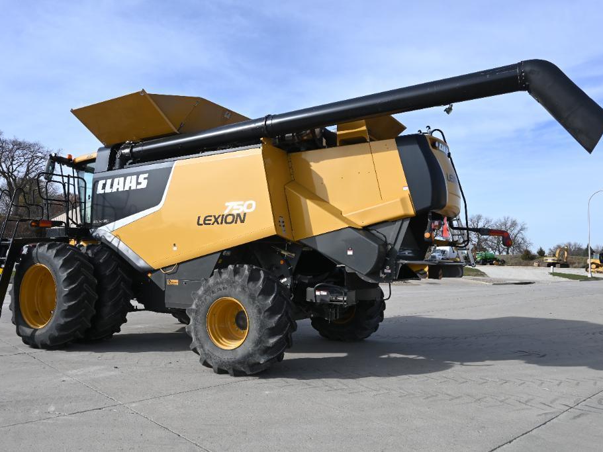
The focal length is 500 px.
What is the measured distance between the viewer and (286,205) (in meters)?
6.18

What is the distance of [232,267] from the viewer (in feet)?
19.0

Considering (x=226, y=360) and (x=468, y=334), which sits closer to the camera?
(x=226, y=360)

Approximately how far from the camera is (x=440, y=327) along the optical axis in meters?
9.82

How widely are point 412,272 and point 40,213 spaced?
6.96m

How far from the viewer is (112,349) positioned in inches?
274

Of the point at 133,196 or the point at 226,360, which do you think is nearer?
the point at 226,360

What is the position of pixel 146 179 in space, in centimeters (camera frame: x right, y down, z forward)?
(-216, -66, 699)

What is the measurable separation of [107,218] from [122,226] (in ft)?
1.34

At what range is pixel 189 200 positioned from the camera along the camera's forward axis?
653cm

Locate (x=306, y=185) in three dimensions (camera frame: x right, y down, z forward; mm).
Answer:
(57, -504, 6307)

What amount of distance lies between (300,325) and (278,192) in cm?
455

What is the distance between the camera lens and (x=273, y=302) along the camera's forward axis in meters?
5.49

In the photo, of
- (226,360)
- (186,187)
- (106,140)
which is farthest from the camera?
(106,140)

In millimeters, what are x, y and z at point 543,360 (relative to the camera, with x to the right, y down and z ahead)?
(3209, 1780, 6752)

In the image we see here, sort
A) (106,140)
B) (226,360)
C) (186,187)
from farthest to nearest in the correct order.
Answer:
1. (106,140)
2. (186,187)
3. (226,360)

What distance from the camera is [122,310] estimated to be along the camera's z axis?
703cm

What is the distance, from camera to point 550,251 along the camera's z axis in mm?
78081

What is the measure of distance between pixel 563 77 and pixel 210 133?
13.4 feet

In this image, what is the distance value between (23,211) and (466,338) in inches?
1400

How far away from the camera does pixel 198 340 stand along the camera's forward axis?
5848mm

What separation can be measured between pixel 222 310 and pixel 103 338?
2480 millimetres

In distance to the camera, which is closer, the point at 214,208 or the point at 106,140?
the point at 214,208
